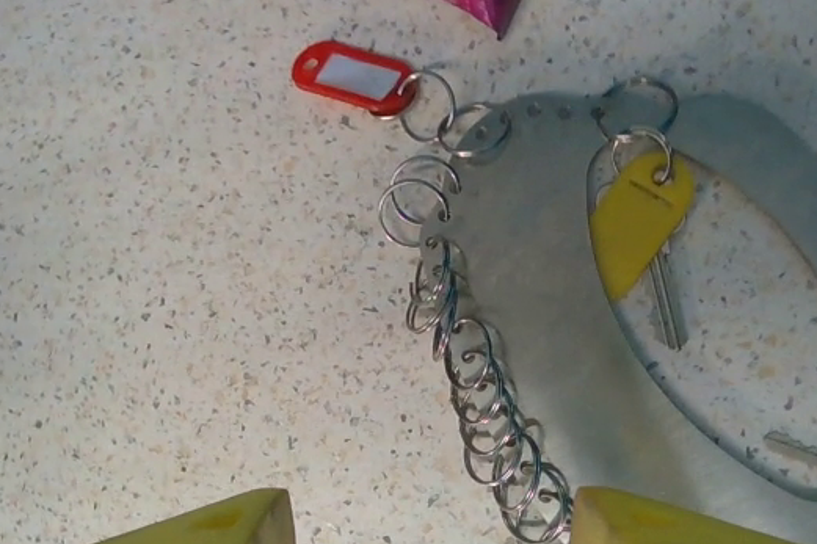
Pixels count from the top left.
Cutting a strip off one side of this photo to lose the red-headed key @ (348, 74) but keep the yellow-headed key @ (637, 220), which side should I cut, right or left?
left

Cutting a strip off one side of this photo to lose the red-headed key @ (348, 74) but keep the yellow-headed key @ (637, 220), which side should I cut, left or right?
left

